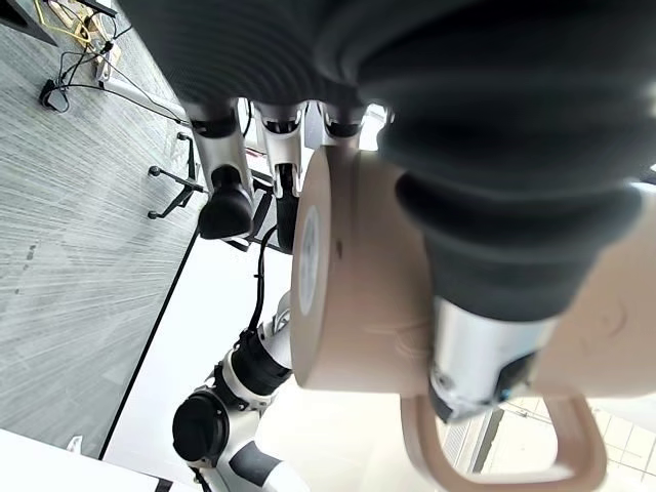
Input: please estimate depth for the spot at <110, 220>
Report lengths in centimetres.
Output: Approximately 164.6 cm
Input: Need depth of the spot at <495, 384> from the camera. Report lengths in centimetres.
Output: Approximately 7.3 cm
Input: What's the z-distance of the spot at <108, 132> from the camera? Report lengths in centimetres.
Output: Approximately 136.8 cm
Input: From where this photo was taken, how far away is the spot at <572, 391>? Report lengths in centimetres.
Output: Approximately 9.6 cm
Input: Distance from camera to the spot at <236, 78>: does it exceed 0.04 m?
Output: Yes
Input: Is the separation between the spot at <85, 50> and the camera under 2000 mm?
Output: Yes
